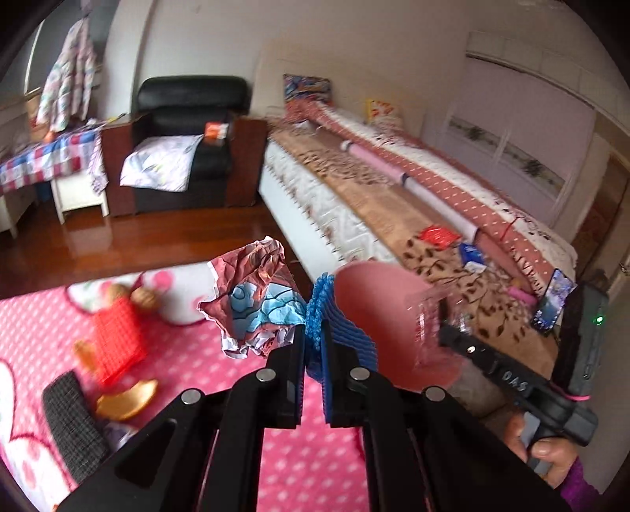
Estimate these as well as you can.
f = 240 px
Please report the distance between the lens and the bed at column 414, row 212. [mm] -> 633 millimeters
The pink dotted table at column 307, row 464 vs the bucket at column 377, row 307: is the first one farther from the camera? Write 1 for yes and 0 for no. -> 0
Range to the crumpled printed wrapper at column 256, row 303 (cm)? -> 13.6 centimeters
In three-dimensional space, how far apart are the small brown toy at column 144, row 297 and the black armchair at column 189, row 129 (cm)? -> 146.9 centimeters
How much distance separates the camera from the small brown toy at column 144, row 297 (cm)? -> 22.3 centimeters
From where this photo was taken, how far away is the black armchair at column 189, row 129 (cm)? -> 121.3 centimeters
